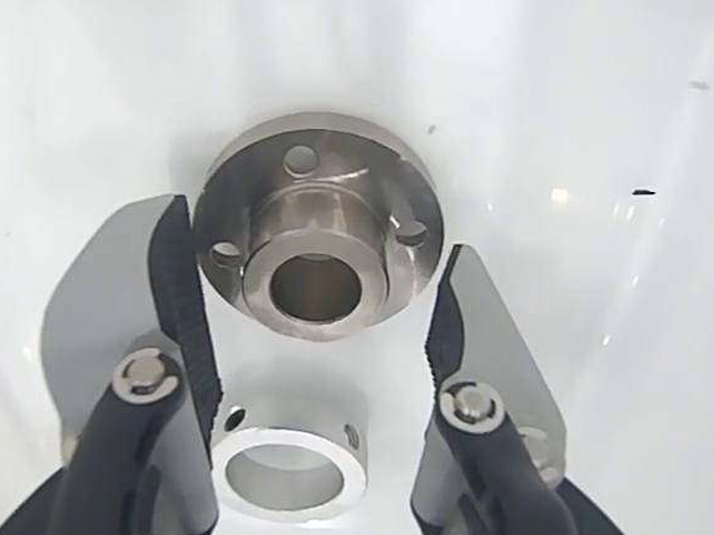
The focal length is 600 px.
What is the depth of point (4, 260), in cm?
15.4
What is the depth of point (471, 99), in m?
0.122
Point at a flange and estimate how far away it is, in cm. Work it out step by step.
Position in the image: (316, 219)
Edge pixels: (266, 124), (367, 326)
Size in the image = sqrt((367 - 266)^2 + (326 - 124)^2) = 226 px
Real size: about 4.7 cm
Depth = focal length * real size / size in the image = 600 * 4.7 / 226 = 12.5 cm
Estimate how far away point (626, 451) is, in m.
0.185
